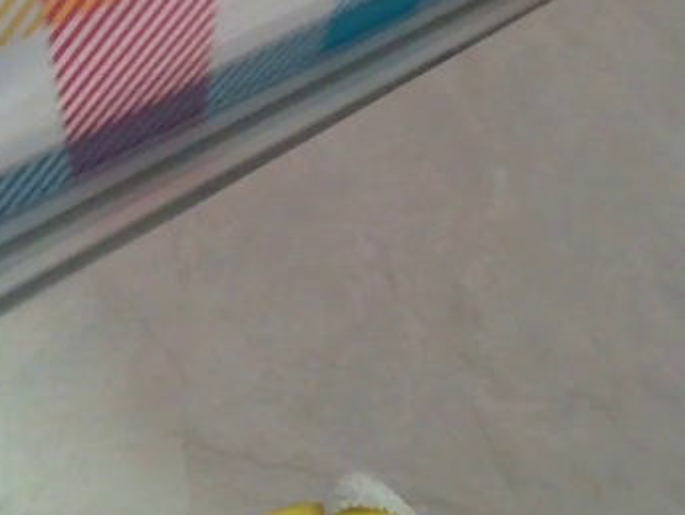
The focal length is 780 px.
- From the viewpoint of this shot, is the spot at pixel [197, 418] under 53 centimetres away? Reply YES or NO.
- YES
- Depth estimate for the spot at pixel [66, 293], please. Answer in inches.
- About 13.6 inches
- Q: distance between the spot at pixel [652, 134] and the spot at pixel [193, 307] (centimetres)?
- About 28.7 centimetres
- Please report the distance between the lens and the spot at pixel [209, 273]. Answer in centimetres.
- About 36.4 centimetres
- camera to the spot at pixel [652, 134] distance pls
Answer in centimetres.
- About 46.0 centimetres
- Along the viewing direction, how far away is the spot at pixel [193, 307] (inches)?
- About 14.0 inches
